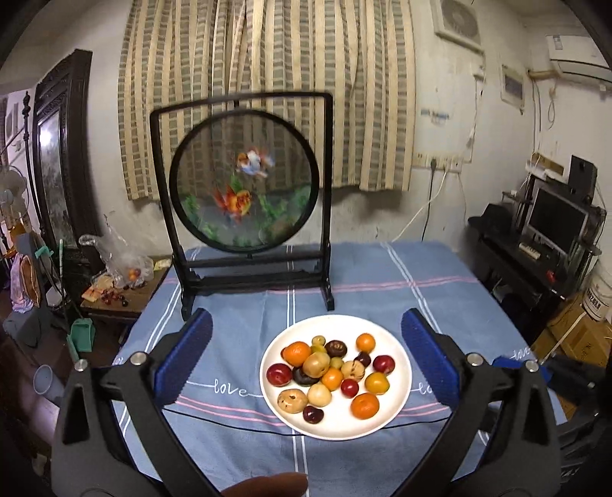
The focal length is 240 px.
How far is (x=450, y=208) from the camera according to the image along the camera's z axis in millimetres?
1172

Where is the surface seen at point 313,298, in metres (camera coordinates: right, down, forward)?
(0.020, 0.135, 0.554)

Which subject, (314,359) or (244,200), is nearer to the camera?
(314,359)

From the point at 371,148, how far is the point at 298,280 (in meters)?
0.642

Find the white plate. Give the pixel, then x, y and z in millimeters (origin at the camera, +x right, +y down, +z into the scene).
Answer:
(402, 377), at (165, 231, 329)

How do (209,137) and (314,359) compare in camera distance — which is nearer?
(314,359)

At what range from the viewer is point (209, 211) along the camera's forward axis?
1.470 feet

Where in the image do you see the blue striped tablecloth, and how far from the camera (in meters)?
[383, 275], 0.593 meters

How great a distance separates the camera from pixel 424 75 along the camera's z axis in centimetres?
83.7

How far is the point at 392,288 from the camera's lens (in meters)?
0.549

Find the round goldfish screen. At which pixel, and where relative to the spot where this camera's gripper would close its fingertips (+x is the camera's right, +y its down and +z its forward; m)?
(245, 184), offset (-0.116, -0.147, 0.305)

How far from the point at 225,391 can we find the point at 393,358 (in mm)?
302

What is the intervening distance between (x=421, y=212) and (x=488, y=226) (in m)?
0.408

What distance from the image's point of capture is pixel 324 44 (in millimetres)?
718

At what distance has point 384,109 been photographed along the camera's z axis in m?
0.833

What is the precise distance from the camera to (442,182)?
1.105 m

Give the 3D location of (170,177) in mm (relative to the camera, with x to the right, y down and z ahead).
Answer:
(-270, -128, 400)

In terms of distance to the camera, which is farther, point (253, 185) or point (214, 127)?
point (253, 185)

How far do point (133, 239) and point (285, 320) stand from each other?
49.78 inches

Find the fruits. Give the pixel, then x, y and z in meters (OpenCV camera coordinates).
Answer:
[331, 377], at (0.041, 0.216, 0.331)

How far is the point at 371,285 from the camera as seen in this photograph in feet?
1.859
